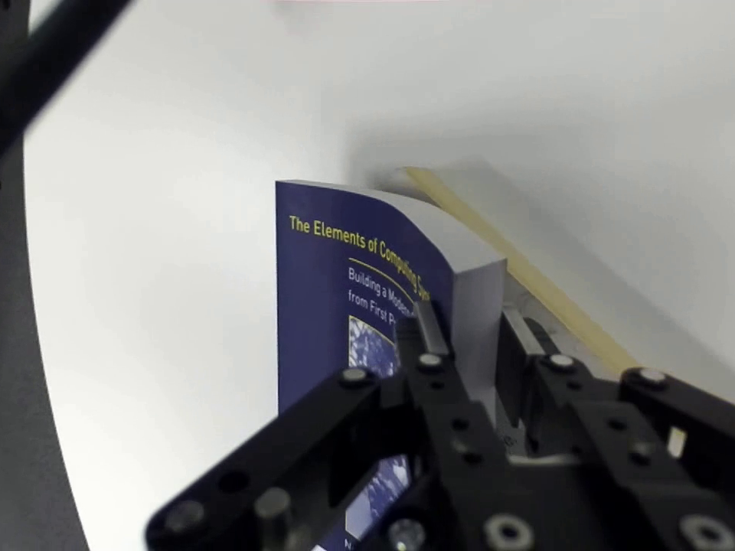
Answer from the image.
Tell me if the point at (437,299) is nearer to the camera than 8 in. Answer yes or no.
Yes
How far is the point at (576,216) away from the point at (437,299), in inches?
4.5
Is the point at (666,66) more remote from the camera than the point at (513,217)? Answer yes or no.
No
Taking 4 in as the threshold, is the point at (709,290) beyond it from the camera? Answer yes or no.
Yes
